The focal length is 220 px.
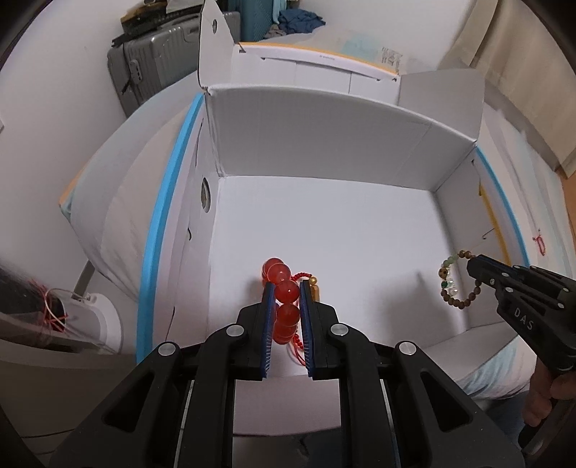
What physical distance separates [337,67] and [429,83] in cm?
17.6

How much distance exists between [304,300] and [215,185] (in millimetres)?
185

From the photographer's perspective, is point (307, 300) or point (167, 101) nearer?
point (307, 300)

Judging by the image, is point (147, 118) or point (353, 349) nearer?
point (353, 349)

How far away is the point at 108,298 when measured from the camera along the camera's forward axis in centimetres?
26.6

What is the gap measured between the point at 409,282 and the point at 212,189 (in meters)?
0.25

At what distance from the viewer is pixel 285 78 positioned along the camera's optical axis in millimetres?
329

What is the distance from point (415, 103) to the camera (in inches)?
12.29

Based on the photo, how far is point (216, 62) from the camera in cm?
18.5

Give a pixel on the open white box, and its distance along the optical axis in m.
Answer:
(323, 119), 0.192 m

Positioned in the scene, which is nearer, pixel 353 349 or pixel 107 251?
pixel 353 349

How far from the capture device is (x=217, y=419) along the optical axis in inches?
1.51

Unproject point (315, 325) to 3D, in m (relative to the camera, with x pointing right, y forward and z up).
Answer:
(0.011, 0.080, -0.034)

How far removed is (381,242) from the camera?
0.805 feet

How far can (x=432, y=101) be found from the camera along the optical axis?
0.27m

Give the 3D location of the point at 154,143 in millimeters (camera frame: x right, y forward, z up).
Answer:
(-190, 259, 135)

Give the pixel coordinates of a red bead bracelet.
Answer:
(286,291)

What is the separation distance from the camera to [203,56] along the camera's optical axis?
139 mm

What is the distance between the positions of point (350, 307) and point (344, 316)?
0.037ft
